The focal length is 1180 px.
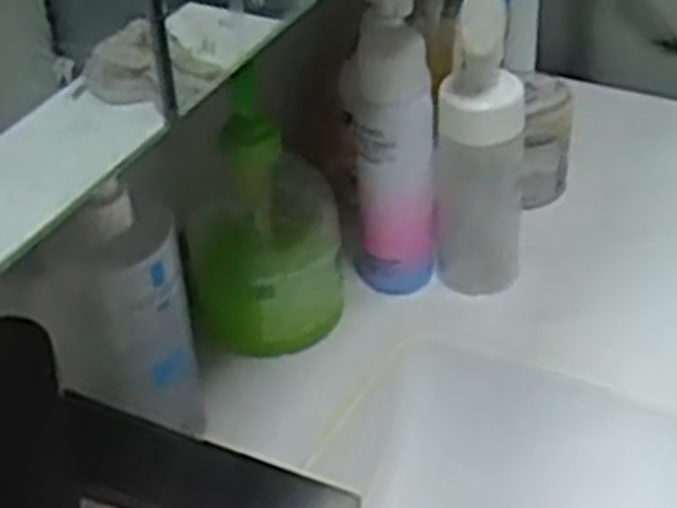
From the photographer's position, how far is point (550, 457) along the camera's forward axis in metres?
0.633

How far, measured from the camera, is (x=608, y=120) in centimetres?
85.1

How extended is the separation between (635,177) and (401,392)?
0.803 feet

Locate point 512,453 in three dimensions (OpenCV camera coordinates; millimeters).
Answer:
(92, 106, 638)

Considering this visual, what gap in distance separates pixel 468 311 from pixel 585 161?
17.2cm

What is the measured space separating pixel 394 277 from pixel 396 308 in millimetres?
26

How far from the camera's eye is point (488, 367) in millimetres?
661

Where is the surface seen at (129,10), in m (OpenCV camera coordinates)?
(-0.210, -0.246, 1.168)

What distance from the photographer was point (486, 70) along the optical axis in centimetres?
64.5

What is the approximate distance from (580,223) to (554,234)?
0.022 metres

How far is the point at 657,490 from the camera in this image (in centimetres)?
61.9

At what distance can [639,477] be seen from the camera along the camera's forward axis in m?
0.622

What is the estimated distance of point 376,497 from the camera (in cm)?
64.9

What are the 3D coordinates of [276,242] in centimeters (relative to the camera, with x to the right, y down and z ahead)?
(-3.5, -0.7, 65.4)

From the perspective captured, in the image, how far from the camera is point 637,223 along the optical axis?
75.3 cm

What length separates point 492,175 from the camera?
2.207 ft
